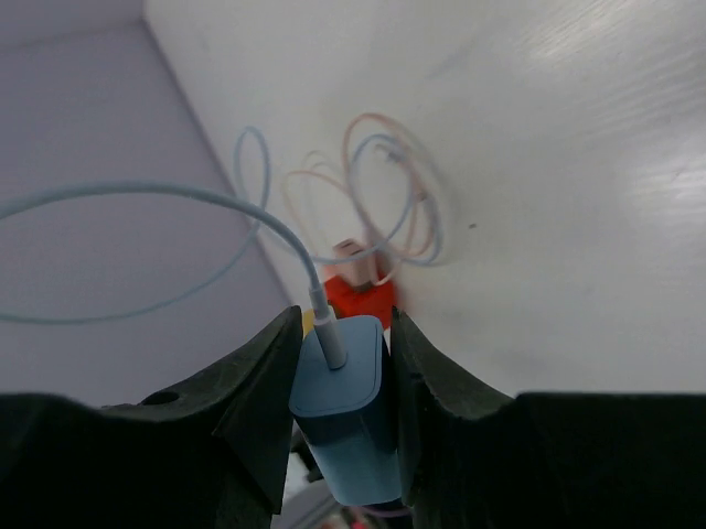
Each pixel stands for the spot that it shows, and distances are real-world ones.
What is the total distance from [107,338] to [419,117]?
709mm

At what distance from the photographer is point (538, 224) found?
264mm

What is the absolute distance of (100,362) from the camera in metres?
0.753

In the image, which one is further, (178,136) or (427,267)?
(178,136)

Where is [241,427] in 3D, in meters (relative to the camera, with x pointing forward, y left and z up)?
(0.075, 0.021, -0.029)

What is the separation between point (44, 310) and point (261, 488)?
32.14 inches

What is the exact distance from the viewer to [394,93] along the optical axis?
1.046 ft

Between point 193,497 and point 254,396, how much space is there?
0.025m

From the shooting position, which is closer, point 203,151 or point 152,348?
point 152,348

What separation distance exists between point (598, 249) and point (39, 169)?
0.857 meters

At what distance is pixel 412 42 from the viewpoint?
280 millimetres

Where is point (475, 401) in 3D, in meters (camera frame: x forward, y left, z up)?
(0.072, -0.019, -0.023)

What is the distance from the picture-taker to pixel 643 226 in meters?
0.211

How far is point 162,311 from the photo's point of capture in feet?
2.626

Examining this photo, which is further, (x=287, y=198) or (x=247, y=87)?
(x=287, y=198)

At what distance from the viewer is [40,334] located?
717 mm

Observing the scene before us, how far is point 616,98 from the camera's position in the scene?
19.3 cm
